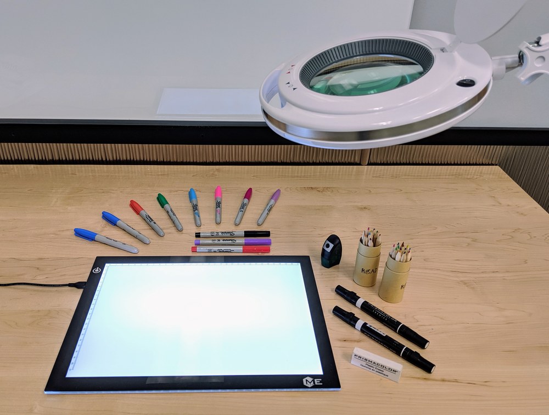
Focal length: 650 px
| the blue marker seen at (104, 240)-the marker seen at (385, 340) closer to camera | marker |
| bigger (the marker seen at (385, 340) or the marker barrel seen at (232, 249)) | marker |
| true width of the blue marker seen at (104, 240) (centimeters) | 1.1 |
| the marker barrel seen at (232, 249) span across (centimeters) | 1.1 |
